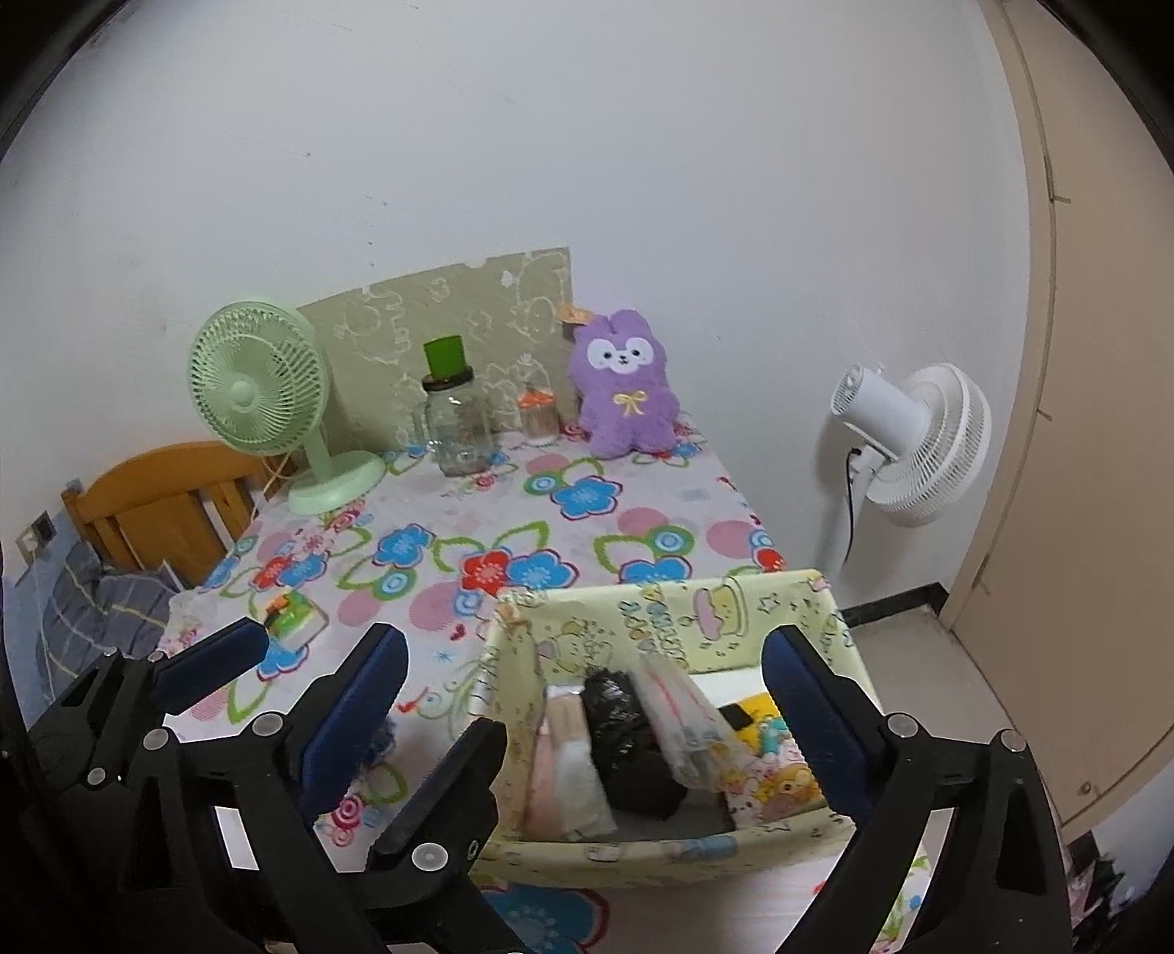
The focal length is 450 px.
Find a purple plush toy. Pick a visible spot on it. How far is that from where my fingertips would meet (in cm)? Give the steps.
Where the fingertips would meet: at (586, 628), depth: about 12.9 cm
Purple plush toy: at (617, 359), depth: about 59.2 cm
Forward = object depth - fingertip depth = 59.2 - 12.9 = 46.3 cm
Right of the fingertips: about 4.5 cm
Down from the fingertips: about -23.2 cm
Straight-line distance = sqrt(forward^2 + right^2 + down^2) = sqrt(46.3^2 + 4.5^2 + (-23.2)^2) = 52.0 cm
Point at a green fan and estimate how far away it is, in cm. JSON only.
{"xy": [258, 376], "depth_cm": 42.4}
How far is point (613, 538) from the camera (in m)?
0.459
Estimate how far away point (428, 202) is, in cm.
53.2
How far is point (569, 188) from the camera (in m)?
0.542
